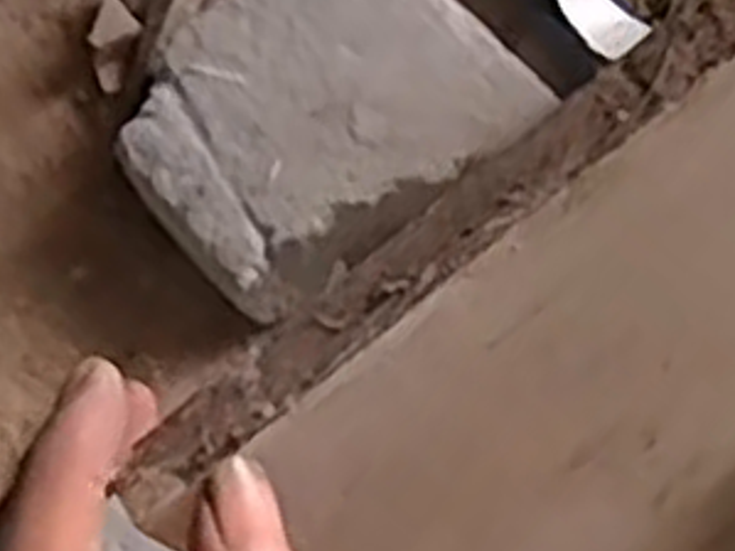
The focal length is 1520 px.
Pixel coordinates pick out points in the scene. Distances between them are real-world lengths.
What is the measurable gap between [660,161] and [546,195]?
0.073 feet

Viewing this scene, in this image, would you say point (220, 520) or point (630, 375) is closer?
point (220, 520)

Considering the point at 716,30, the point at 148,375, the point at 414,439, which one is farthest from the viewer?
the point at 148,375

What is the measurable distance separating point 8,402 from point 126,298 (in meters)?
0.083

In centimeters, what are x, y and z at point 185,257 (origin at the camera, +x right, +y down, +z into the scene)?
(-10.0, -1.0, 86.1)

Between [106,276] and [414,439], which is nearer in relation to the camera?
[414,439]

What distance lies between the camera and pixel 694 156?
0.267m

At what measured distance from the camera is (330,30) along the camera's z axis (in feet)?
2.761

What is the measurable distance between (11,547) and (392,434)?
0.072 meters

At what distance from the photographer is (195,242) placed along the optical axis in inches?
31.99

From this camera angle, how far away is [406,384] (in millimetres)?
269

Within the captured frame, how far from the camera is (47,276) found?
0.860 metres

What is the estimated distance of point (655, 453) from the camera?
1.111 ft

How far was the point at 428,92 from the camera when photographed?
32.28 inches

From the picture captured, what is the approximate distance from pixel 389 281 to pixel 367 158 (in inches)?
21.83

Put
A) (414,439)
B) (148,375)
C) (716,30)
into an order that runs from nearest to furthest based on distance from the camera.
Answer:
1. (716,30)
2. (414,439)
3. (148,375)

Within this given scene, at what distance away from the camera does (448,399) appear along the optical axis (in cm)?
28.0

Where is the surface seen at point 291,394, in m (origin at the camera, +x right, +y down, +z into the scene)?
(-0.013, 0.020, 0.261)

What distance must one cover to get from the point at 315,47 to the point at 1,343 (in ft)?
0.768

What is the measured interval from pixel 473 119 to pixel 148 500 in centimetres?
56.5

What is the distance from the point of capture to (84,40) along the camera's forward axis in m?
0.891

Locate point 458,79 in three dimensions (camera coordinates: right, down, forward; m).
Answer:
(0.049, -0.105, 0.820)

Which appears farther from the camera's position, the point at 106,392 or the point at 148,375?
the point at 148,375
